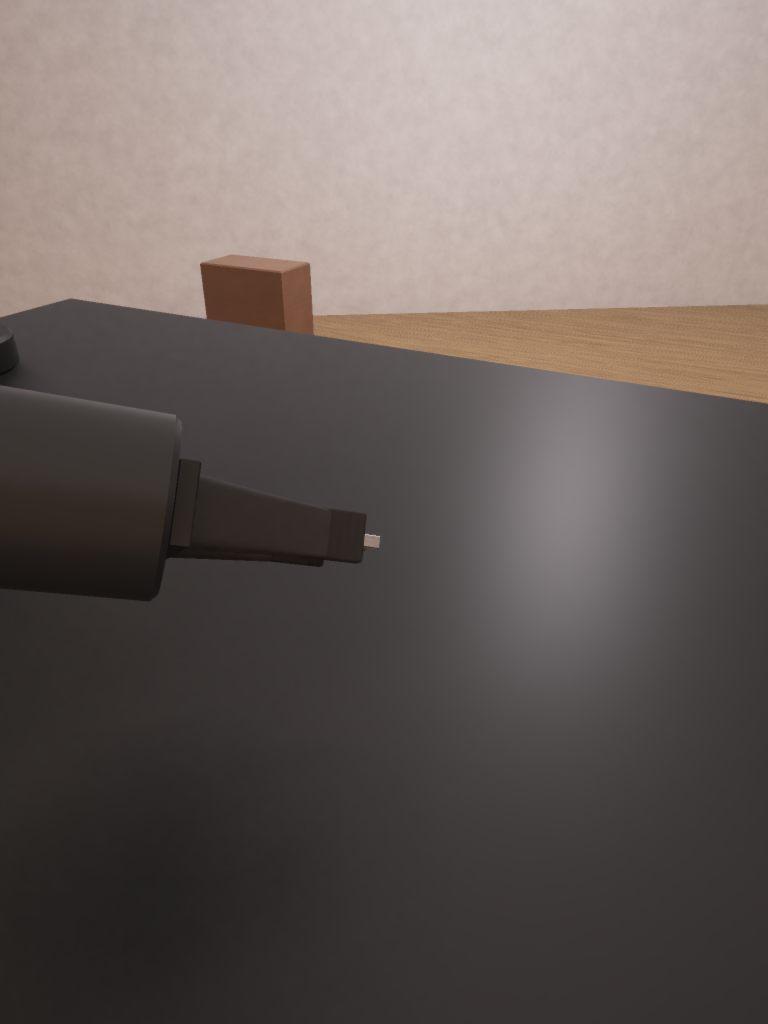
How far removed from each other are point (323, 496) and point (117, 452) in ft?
1.032

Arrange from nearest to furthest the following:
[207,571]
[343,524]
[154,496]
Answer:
1. [154,496]
2. [343,524]
3. [207,571]

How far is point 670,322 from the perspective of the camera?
332.3cm

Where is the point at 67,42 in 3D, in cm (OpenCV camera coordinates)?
(-124.0, -183.9, 285.5)

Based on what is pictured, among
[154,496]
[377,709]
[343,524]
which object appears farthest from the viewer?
[377,709]

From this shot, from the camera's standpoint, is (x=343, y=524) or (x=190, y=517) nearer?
(x=190, y=517)

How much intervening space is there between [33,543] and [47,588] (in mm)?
18

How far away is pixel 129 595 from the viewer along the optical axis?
0.202 metres

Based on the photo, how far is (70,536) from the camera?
18.4 cm

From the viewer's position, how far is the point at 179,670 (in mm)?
350

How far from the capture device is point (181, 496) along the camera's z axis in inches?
7.75

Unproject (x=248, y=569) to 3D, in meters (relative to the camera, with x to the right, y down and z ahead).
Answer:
(-0.079, 0.034, 0.424)

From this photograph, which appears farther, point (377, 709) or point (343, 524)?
point (377, 709)

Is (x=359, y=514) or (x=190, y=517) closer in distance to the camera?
(x=190, y=517)

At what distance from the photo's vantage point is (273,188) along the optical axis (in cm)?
317.0

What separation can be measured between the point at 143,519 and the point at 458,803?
0.172 meters

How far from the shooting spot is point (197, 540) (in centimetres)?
21.0

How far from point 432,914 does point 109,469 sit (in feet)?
0.589

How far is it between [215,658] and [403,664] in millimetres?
92

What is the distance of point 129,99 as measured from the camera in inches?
116.74

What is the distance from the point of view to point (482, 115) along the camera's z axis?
3.096 m

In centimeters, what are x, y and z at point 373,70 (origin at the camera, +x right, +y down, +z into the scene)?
(-4.3, -180.7, 298.3)

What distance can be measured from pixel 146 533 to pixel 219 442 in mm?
403
